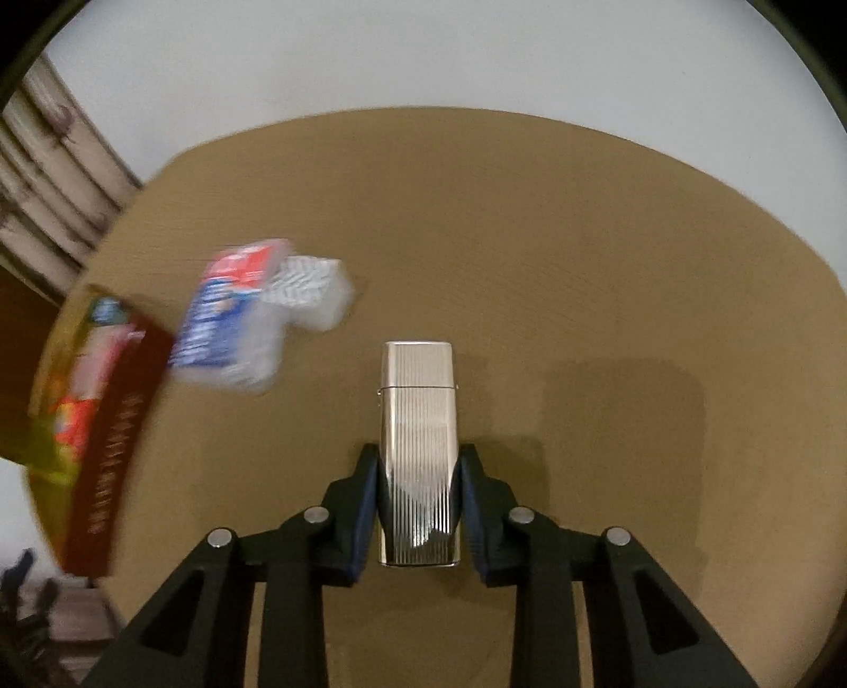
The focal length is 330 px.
Tell me the distance from the viewpoint to the ribbed silver lighter. Use a full sentence.
Answer: From the lens, the ribbed silver lighter is about 11.6 cm away.
How wide is the ribbed silver lighter from the gripper's point of view? Use a full sentence.
Answer: The true width of the ribbed silver lighter is 2.8 cm.
